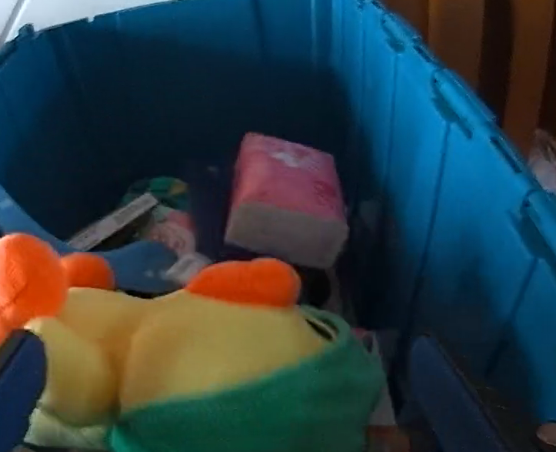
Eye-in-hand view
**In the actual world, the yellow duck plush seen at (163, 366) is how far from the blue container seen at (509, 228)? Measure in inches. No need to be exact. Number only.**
6

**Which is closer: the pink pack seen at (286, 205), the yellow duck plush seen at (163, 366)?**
yellow duck plush

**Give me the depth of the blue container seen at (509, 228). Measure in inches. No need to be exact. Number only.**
7

